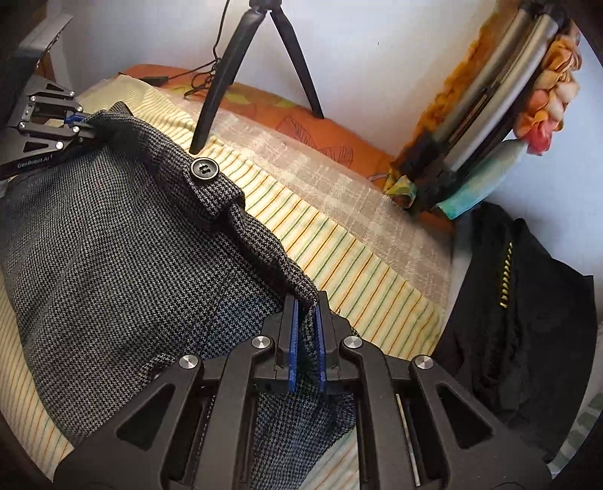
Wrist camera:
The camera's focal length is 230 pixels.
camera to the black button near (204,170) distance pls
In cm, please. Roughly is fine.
12 cm

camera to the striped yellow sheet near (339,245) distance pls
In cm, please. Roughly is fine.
18 cm

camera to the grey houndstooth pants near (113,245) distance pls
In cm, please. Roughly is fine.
12 cm

